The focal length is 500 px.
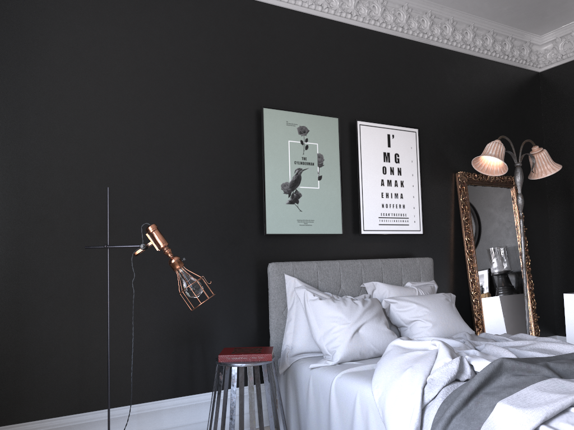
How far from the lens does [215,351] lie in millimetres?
3825

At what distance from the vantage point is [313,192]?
4309 mm

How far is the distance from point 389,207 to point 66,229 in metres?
2.82

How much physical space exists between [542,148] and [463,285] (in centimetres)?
156

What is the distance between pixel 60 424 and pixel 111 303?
831 millimetres

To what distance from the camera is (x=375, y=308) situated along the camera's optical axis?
383 cm

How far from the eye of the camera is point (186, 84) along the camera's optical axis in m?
3.87

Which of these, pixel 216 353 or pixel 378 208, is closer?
pixel 216 353

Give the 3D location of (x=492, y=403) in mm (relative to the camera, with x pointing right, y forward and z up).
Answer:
(910, 2202, -794)

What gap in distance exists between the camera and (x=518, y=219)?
557 centimetres

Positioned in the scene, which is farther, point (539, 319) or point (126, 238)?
point (539, 319)

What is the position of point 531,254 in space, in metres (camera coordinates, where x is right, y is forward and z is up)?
(2.85, 5.78, -0.34)

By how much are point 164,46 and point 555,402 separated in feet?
11.2

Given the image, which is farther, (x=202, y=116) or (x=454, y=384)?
(x=202, y=116)

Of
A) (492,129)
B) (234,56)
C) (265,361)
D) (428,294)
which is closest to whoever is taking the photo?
(265,361)

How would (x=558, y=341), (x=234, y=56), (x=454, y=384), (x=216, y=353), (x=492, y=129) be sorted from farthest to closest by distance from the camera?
(x=492, y=129) > (x=234, y=56) > (x=216, y=353) > (x=558, y=341) > (x=454, y=384)

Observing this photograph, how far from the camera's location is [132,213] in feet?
11.8

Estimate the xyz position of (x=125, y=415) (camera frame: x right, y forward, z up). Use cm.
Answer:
(-112, 345, -132)

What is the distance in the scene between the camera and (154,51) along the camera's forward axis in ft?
12.3

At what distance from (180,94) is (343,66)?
64.5 inches

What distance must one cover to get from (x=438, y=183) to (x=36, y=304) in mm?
3832

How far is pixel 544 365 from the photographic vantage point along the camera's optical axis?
95.2 inches

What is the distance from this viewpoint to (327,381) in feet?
10.7
